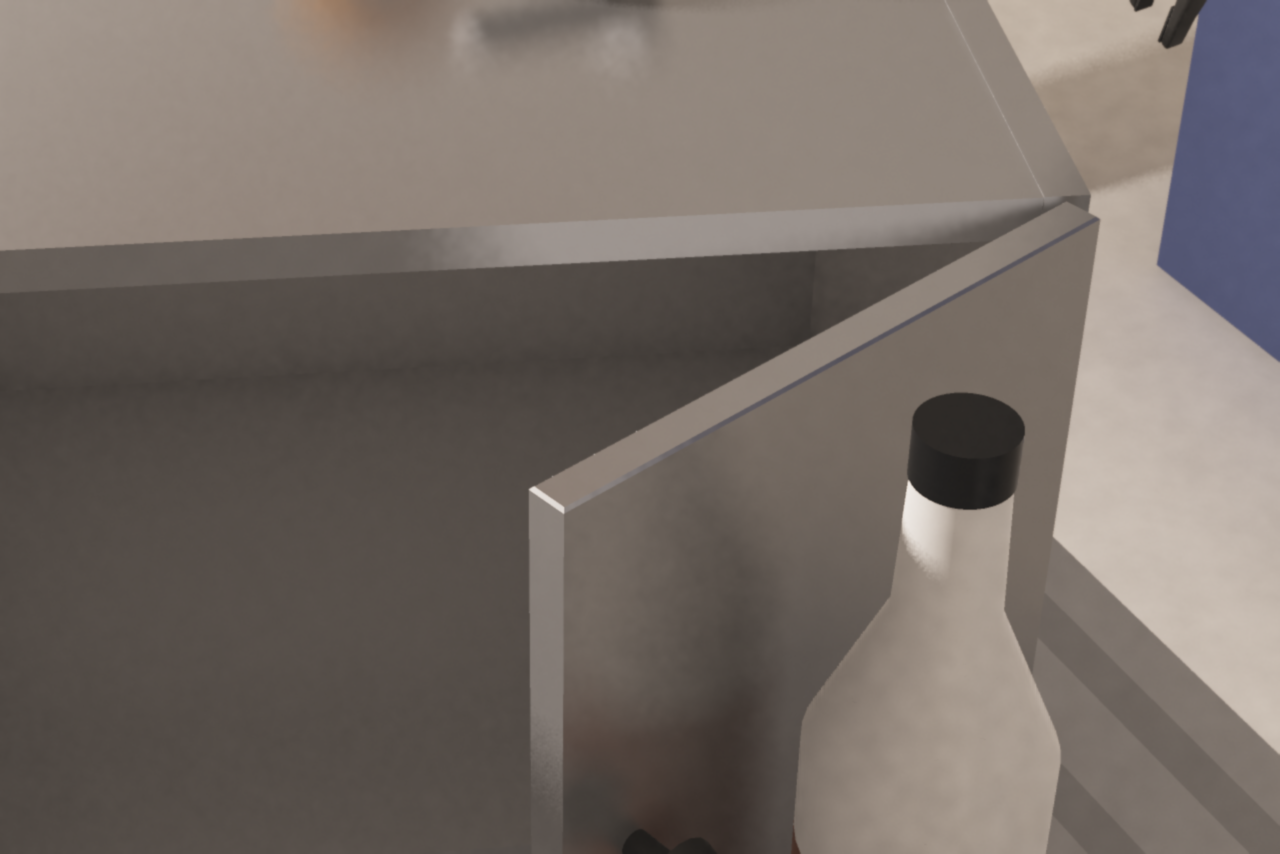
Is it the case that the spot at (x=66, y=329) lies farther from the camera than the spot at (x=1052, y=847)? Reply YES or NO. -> YES
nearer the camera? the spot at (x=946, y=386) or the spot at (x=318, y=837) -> The spot at (x=946, y=386) is in front.
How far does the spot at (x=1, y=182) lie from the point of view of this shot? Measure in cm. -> Depth: 78.9cm.
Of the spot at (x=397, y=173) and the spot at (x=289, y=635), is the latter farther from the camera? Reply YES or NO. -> YES
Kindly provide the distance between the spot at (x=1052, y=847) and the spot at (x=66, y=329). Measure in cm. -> It's about 50.3cm.
